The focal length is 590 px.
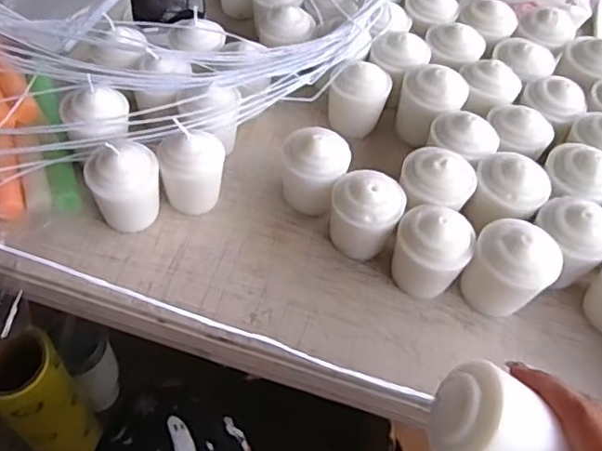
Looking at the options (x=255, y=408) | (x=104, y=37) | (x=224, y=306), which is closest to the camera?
(x=224, y=306)

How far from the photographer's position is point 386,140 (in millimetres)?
597

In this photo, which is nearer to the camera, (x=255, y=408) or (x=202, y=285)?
(x=202, y=285)

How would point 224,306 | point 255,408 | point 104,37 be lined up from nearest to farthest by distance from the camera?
1. point 224,306
2. point 104,37
3. point 255,408

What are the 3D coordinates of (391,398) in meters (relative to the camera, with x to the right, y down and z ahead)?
(0.064, 0.126, 0.457)

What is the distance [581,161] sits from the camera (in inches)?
19.97

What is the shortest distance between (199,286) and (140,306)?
4.9 centimetres

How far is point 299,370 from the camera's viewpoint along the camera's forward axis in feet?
1.528

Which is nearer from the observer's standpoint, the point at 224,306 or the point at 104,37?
the point at 224,306

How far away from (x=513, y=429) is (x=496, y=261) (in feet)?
0.526

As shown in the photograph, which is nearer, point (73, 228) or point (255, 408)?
point (73, 228)

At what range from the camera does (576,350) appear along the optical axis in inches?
19.36

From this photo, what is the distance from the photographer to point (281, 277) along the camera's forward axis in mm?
496

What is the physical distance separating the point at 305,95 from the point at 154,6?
0.630 ft

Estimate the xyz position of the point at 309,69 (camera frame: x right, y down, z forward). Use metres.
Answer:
(0.007, -0.145, 0.542)

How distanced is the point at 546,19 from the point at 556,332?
32.3cm

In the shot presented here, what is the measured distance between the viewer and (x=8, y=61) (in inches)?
21.39

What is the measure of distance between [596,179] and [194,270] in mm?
335

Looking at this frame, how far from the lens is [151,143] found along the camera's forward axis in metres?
0.499

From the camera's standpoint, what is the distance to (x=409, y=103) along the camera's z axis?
1.858 feet

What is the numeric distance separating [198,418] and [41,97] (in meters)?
0.365

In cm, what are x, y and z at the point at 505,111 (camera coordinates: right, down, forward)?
(18.0, -10.3, 54.2)

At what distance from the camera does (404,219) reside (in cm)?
46.8
